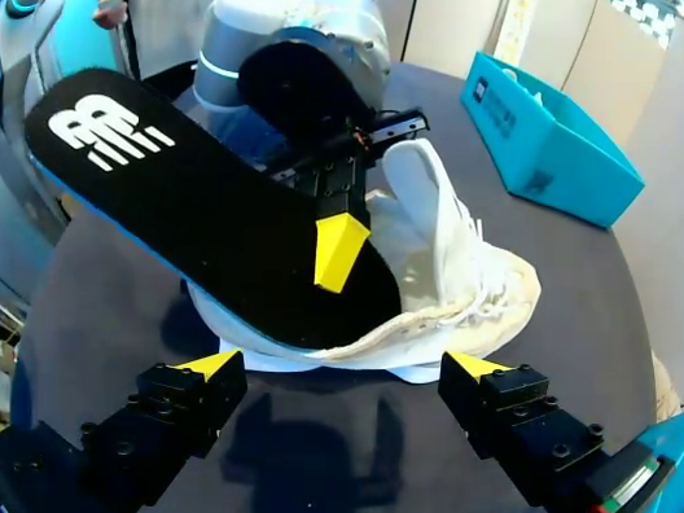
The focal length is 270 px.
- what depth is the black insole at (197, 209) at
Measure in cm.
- 9.3 cm
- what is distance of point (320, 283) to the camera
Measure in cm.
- 13.5 cm
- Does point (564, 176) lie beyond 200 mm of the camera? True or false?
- true
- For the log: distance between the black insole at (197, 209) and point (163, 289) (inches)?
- 7.1 in
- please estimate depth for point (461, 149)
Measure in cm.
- 40.1 cm
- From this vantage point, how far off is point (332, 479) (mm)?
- 153 mm
